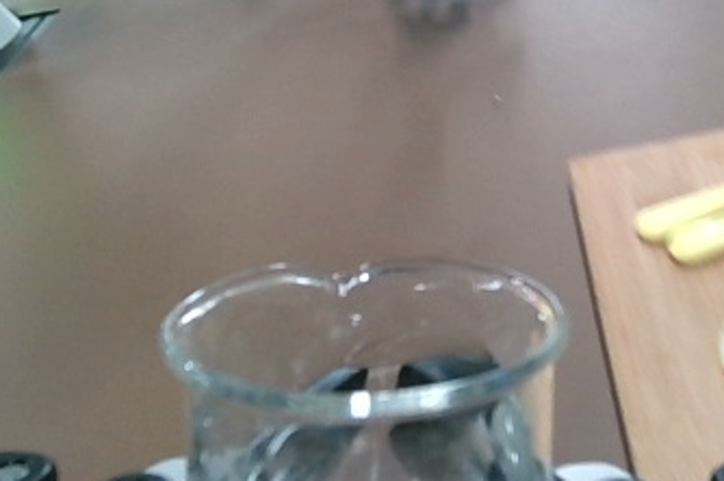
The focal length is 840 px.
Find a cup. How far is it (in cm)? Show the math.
Pixel: (358, 430)
Edge pixels: (191, 447), (551, 447)
Size in the image = 551 - 191 = 360 px
Real size ≈ 5.2 cm
Distance from the camera = focal length * real size / size in the image = 840 * 5.2 / 360 = 12.1 cm
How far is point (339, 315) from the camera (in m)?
0.154
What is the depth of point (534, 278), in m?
0.508
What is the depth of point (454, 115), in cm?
66.7
